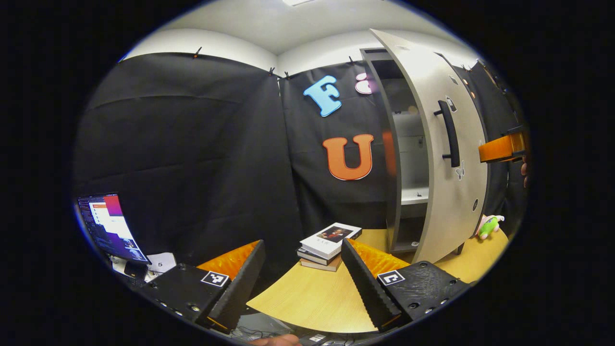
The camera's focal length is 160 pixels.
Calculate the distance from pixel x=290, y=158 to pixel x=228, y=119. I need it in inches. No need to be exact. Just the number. 19
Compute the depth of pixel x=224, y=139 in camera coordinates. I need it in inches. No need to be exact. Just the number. 26
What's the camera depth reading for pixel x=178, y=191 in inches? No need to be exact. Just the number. 19
